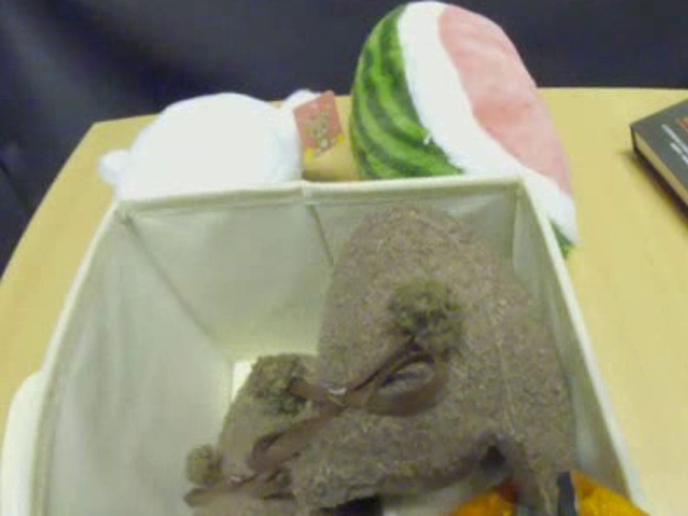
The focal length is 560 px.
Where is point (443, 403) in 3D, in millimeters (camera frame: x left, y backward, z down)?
(-25, -146, 45)

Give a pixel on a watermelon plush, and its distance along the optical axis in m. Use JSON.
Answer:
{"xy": [452, 94], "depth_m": 0.338}

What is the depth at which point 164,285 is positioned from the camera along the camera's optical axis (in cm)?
28.8

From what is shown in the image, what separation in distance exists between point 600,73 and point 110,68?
2.205 ft

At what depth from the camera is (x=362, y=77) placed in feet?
1.274

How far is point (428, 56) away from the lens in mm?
359

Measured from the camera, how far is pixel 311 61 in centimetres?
66.9

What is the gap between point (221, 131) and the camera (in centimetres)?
39.6

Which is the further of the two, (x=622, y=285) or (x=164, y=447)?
(x=622, y=285)

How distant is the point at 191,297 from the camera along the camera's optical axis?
0.978 feet

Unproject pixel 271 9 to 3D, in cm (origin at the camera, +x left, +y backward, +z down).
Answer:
(11.4, -61.7, -33.0)

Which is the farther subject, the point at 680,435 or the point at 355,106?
the point at 355,106

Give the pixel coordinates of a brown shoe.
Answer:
[435,363]

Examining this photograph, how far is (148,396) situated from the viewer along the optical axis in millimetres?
252

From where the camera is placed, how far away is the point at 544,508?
4.46 inches

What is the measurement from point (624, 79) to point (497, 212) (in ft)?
1.863

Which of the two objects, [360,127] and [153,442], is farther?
[360,127]

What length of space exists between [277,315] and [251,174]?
12.7cm

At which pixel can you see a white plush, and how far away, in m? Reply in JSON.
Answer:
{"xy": [209, 146], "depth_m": 0.386}

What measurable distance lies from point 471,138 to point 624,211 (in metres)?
0.192
